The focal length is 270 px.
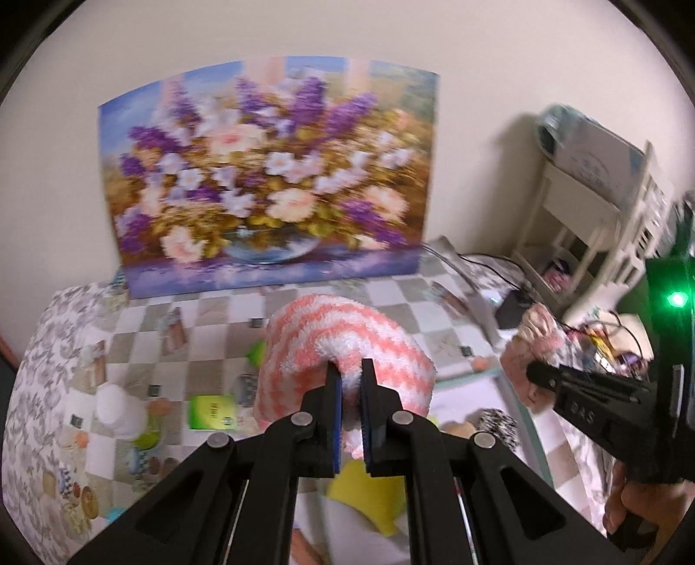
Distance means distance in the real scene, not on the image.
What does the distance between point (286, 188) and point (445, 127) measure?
1.078 feet

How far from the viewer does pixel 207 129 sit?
0.304 m

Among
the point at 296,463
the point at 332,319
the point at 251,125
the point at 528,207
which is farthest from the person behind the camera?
the point at 528,207

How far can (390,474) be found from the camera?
0.067 meters

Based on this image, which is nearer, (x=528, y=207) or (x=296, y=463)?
(x=296, y=463)

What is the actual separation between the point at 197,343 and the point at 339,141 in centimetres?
38.6

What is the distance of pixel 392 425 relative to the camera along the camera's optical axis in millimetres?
75

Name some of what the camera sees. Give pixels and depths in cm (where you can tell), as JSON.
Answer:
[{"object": "fluffy pink-and-white zigzag sock", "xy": [348, 343], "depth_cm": 12.1}, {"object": "white-capped bottle", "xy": [117, 409]}]

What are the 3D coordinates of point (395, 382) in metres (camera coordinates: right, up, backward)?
(0.026, -0.044, -0.135)

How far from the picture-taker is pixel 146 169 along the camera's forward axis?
1.004 ft

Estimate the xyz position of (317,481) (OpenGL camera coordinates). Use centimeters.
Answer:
(-3.4, -21.1, -25.5)

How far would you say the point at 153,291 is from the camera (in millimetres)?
421

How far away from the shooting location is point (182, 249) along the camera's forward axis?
397 millimetres

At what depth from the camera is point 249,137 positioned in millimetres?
330

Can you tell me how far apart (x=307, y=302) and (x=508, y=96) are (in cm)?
60.4

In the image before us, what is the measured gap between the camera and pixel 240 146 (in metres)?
0.333

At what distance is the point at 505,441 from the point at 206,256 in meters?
0.531

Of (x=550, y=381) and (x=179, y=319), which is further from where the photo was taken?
(x=179, y=319)
